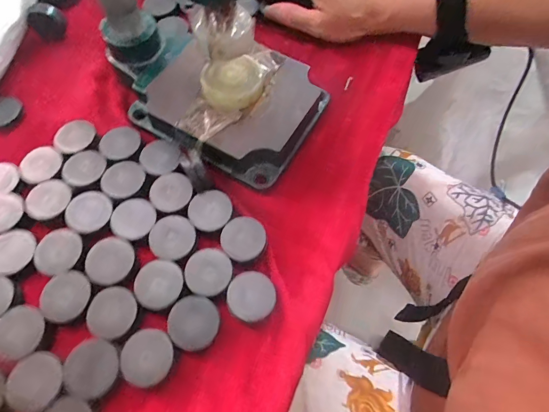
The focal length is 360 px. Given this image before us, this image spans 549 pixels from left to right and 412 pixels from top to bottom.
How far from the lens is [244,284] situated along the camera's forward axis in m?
0.249

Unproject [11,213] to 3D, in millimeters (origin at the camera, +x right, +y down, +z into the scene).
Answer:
(-196, 6, 270)

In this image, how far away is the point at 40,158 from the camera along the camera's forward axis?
0.293m

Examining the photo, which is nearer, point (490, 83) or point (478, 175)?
point (490, 83)

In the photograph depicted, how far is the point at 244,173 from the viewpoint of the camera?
0.960 feet

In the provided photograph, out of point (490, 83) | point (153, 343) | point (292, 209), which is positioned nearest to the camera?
point (153, 343)

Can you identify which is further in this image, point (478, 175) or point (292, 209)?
point (478, 175)

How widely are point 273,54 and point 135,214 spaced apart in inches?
7.08

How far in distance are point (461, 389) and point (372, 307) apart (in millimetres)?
809

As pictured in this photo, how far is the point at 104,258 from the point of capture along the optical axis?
0.253 meters

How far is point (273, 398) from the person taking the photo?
0.236 metres

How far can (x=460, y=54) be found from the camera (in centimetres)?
37.7

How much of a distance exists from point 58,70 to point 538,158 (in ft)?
2.514

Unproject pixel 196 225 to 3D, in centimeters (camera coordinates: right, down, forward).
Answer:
(-5.7, 1.4, 26.6)

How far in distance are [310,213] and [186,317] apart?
4.75 inches

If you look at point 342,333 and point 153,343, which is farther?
point 342,333

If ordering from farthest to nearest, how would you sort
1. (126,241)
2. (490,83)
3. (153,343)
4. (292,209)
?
1. (490,83)
2. (292,209)
3. (126,241)
4. (153,343)

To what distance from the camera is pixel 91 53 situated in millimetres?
348

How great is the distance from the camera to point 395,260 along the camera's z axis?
0.498 metres

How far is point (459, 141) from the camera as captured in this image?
719 millimetres

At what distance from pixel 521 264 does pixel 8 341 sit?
1.107 feet

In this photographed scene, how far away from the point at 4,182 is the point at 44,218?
55 millimetres

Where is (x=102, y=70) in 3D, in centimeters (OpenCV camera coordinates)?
(-15.9, -12.6, 33.7)
